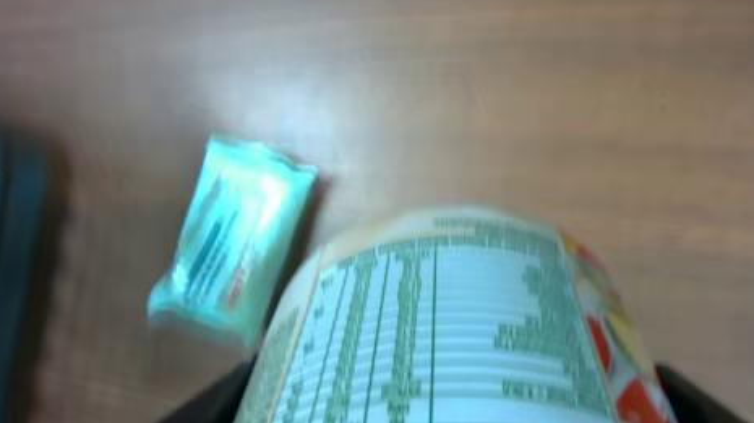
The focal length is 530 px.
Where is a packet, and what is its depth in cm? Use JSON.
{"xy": [214, 289], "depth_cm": 33.6}
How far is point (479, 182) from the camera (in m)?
0.328
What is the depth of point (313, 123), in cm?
36.4
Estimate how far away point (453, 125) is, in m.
0.337
